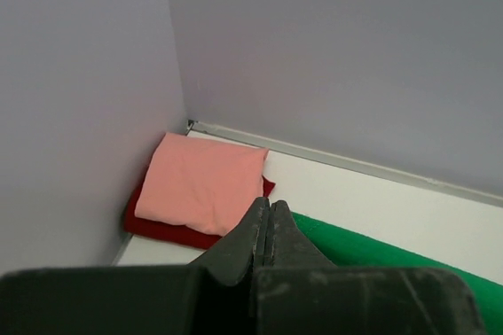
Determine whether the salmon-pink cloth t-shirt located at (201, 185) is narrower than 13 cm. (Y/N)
N.
